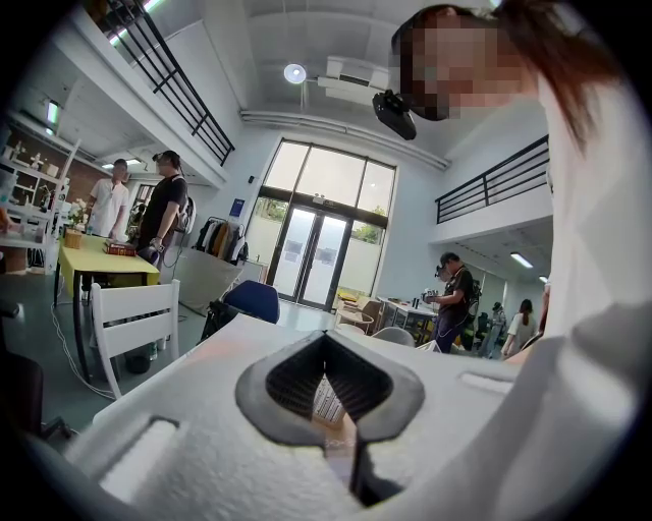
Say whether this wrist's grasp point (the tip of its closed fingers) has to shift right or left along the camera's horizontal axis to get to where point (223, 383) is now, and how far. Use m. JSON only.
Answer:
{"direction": "left", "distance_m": 0.255}

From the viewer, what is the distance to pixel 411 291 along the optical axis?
358.0 cm

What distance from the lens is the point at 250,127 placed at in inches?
141.59

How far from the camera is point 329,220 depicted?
3.917 meters

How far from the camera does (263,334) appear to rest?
0.575 m

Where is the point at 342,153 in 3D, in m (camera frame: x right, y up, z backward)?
(0.497, 3.060, -4.016)

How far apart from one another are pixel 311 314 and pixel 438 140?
602.9 centimetres

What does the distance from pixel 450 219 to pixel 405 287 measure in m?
2.034

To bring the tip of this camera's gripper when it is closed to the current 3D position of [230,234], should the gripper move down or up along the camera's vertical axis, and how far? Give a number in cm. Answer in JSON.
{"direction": "up", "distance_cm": 55.1}

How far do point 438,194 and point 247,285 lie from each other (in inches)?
203.81

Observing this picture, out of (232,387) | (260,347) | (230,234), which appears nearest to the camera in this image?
(232,387)

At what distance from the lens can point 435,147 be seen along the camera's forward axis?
3.376 m

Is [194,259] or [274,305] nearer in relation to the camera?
[274,305]

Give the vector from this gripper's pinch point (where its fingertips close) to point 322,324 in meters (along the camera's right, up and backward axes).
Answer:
(-0.078, -1.316, -2.873)

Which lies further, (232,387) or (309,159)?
(309,159)

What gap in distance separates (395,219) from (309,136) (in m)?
3.345

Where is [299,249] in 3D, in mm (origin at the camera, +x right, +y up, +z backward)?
(-678, 182, -3844)

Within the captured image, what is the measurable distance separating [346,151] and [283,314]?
4.651 m

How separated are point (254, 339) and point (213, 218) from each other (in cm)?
384.0

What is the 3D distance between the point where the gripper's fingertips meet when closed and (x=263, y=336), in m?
0.585

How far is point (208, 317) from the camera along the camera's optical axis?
0.952 meters

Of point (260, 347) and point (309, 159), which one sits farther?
point (309, 159)

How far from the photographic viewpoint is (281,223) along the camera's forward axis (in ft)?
12.549

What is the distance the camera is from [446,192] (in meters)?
3.477

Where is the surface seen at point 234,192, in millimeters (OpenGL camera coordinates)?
(-2335, 1652, -3458)

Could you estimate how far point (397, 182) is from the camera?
3763mm

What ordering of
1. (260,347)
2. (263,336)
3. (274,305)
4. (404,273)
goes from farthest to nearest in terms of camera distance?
(404,273) → (274,305) → (263,336) → (260,347)
